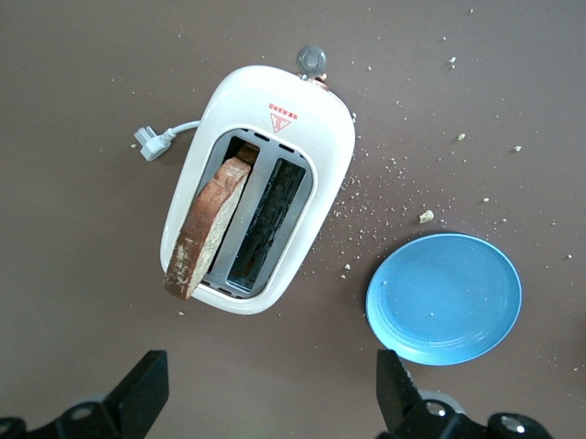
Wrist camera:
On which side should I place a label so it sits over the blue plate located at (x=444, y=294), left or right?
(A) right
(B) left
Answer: A
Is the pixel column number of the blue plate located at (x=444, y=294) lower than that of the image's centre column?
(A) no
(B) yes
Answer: A
